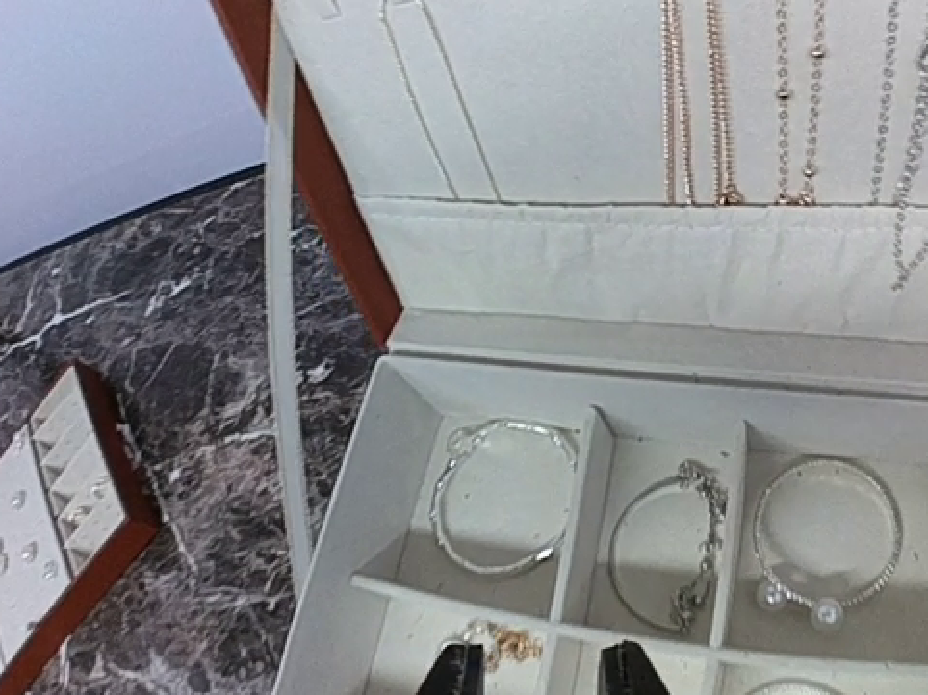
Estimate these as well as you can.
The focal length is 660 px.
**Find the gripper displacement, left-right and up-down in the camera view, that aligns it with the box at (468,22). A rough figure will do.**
1 inch left and 4 inches up.

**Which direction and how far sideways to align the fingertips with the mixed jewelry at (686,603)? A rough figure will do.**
2 inches right.

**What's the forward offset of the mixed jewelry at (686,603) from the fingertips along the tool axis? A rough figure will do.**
4 inches.

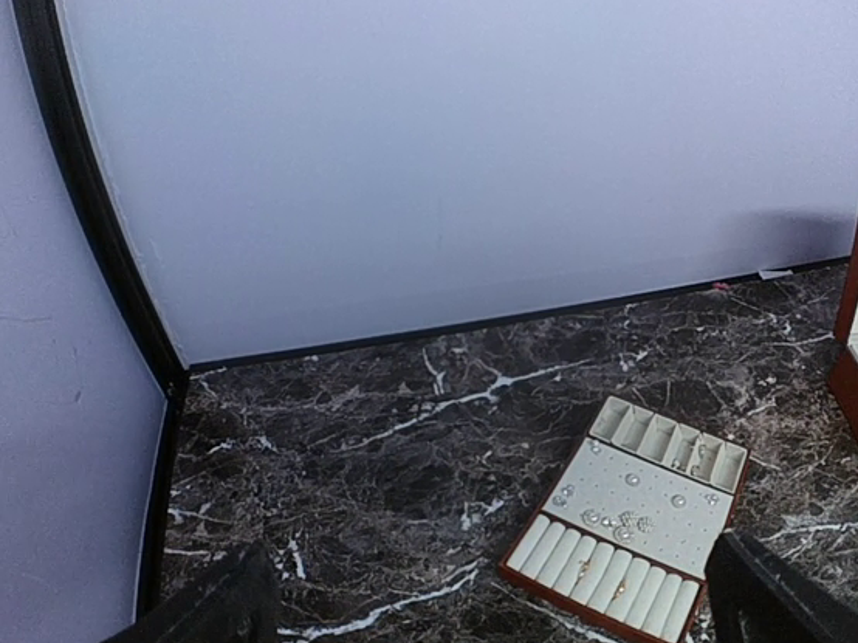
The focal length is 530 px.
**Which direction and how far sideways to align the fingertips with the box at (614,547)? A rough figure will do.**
4 inches right.

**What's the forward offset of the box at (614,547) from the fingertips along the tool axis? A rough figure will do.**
8 inches.

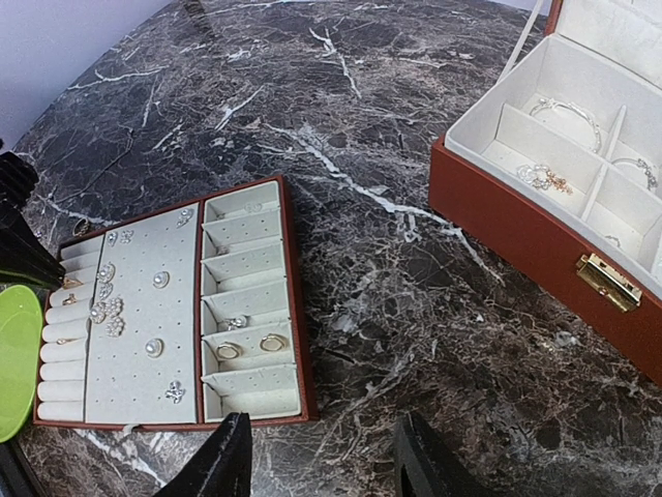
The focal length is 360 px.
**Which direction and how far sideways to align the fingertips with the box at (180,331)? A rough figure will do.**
3 inches left.

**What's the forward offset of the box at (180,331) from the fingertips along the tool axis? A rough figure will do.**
4 inches.

